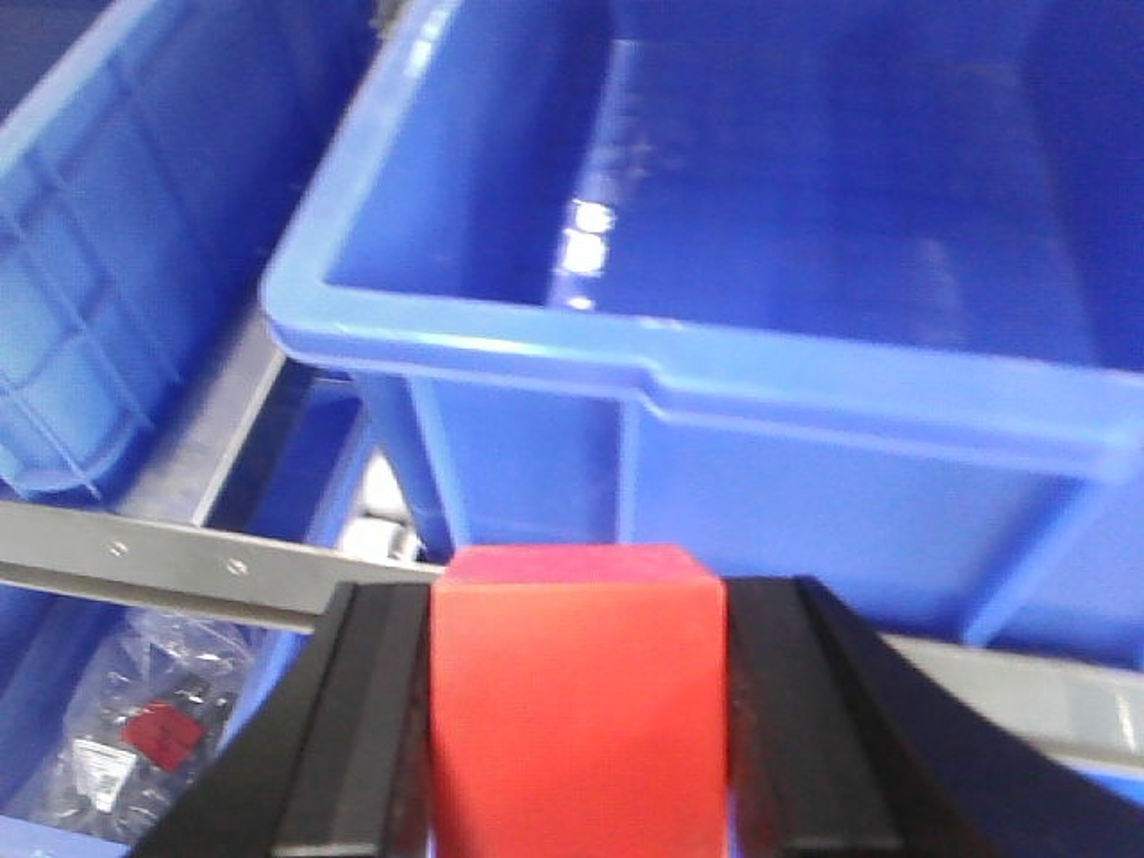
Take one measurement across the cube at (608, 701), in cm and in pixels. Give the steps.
True span ~ 3.3 cm
Opposite edges: (429, 701), (726, 701)
Span in pixels = 726 - 429 = 297 px
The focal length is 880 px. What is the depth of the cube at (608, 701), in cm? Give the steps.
Depth = focal length * true span / span in pixels = 880 * 3.3 / 297 = 9.8 cm
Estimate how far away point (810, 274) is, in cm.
50.0
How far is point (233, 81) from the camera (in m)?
0.455
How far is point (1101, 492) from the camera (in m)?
0.256
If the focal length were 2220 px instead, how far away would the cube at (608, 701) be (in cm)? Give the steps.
Depth = focal length * true span / span in pixels = 2220 * 3.3 / 297 = 24.7 cm
